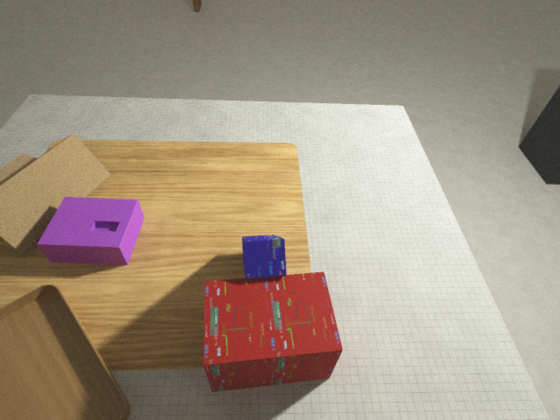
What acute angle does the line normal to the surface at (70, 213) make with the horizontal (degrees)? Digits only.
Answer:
90
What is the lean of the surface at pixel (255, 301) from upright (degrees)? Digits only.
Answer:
90
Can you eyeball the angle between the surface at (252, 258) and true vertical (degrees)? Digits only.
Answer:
50
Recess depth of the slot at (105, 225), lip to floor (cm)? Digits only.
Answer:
1
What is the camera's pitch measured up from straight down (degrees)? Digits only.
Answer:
42
